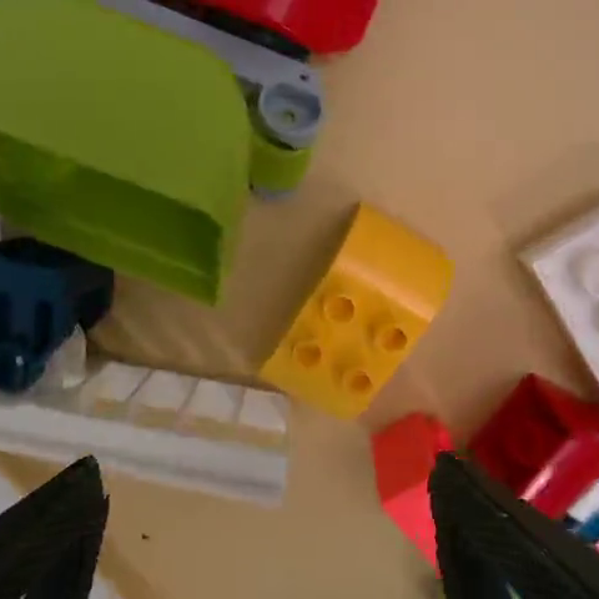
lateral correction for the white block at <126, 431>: left by 0.038 metres
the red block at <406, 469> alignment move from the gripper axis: right by 0.042 metres, down by 0.037 metres
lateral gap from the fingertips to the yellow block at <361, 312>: right by 0.025 metres
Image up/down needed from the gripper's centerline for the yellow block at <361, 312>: up
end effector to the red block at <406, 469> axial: 0.040 metres
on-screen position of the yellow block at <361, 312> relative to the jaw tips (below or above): above
